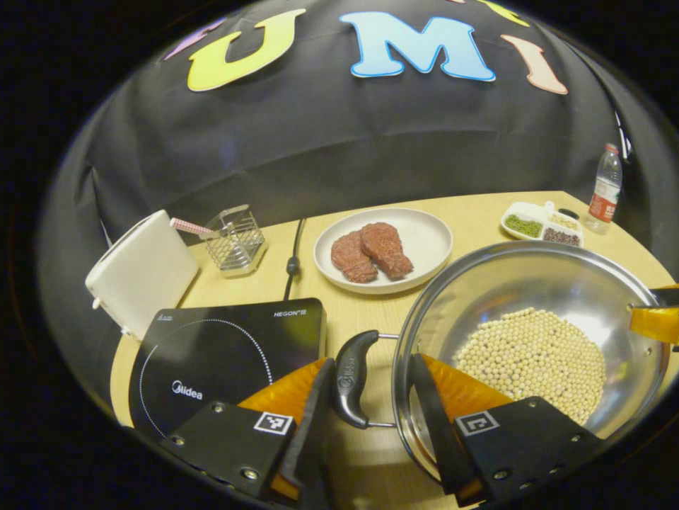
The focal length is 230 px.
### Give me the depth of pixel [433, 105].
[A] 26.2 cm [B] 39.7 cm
B

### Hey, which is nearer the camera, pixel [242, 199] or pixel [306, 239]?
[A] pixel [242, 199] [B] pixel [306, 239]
B

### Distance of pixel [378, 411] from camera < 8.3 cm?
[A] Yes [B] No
B

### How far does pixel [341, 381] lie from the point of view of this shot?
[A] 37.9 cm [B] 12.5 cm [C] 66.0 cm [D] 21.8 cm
B

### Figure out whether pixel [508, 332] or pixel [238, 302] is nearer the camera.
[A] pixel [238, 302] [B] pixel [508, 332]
B

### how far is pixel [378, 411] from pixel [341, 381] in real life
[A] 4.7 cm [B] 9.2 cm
B

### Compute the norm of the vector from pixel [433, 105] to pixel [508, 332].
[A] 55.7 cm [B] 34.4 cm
A

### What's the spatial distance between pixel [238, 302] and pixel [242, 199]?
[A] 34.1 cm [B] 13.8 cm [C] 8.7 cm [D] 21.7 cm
A

